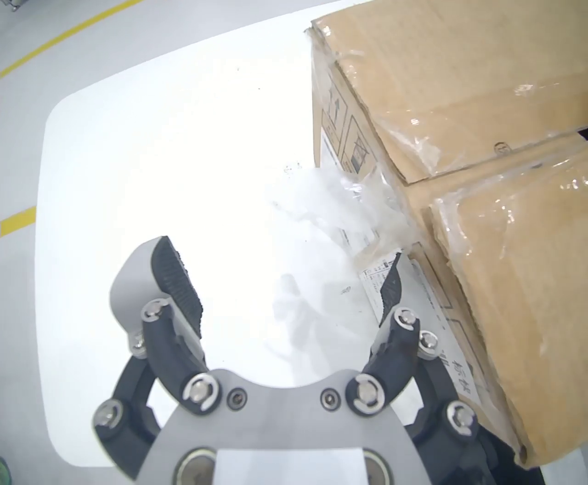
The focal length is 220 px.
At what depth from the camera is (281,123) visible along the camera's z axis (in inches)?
11.86

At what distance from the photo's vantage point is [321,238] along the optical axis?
0.264 m

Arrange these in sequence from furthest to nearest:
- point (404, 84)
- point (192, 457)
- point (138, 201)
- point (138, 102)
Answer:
point (138, 102), point (138, 201), point (404, 84), point (192, 457)

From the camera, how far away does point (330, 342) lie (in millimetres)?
239

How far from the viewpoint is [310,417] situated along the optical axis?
0.056 meters

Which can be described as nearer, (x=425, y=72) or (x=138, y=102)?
(x=425, y=72)

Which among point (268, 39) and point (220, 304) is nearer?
point (220, 304)

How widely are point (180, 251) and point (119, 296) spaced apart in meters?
0.210

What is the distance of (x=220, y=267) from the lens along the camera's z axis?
0.887 feet

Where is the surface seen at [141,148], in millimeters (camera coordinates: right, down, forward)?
(-218, -146, 322)

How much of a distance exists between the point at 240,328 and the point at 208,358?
51mm

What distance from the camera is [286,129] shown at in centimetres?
29.8

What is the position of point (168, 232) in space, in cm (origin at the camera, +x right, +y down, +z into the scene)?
(-15.6, -1.7, 28.9)

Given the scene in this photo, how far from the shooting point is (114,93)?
35.2 cm

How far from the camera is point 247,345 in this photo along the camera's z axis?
0.248m

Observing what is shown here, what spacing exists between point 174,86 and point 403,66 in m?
0.365
